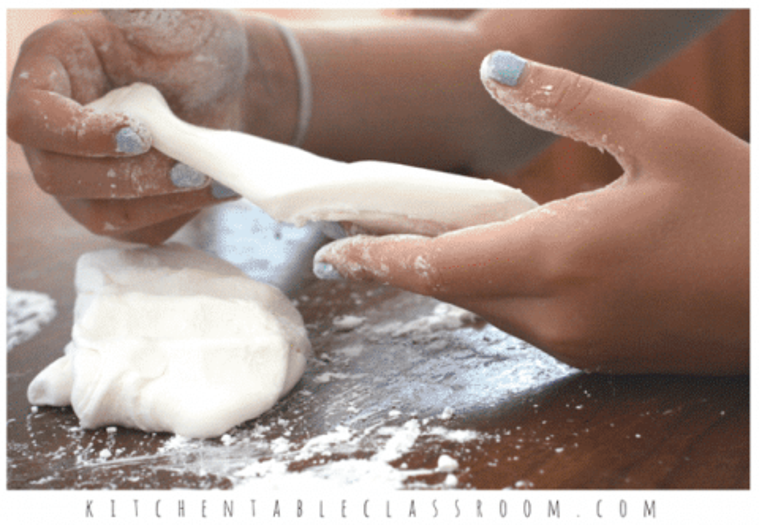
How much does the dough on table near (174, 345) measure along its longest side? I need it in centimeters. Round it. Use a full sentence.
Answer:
Tip to tip, the dough on table near (174, 345) measures about 10 cm.
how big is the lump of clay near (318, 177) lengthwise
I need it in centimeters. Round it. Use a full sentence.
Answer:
End to end, the lump of clay near (318, 177) spans about 16 cm.
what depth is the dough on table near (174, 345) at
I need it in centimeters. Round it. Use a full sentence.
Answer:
Relative to the camera, the dough on table near (174, 345) sits at a depth of 35 cm.
